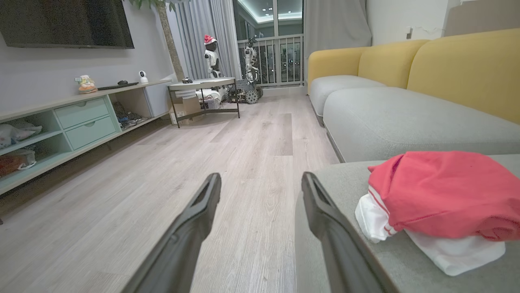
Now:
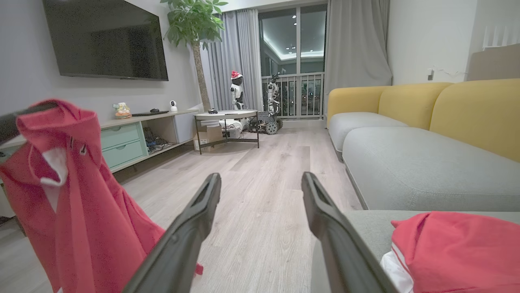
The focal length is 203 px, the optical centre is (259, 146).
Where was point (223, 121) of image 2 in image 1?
[200, 92]
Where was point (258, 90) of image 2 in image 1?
[234, 57]
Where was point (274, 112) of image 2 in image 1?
[253, 79]
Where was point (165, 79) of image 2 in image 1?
[131, 46]
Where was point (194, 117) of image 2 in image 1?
[167, 88]
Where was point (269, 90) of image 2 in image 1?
[247, 55]
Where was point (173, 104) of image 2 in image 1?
[142, 74]
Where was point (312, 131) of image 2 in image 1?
[293, 98]
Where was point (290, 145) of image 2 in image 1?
[271, 113]
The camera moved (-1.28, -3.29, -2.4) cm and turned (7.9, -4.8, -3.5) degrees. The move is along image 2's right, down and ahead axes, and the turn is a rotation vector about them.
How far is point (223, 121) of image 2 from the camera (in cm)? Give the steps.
Same point in image 1: (200, 92)
Lens distortion: small
Without the rotation = (200, 92) rotated by (-7.9, 4.8, 3.5) degrees = (222, 119)
Parallax in y = 119 - 121 = -2 px, too small to triangulate
Depth ≈ 289.7 cm
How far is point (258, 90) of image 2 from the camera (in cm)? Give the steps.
Same point in image 1: (234, 57)
Lens distortion: small
Without the rotation = (234, 57) rotated by (-7.9, 4.8, 3.5) degrees = (256, 88)
Parallax in x = 256 - 258 = -2 px, too small to triangulate
Depth ≈ 375.1 cm
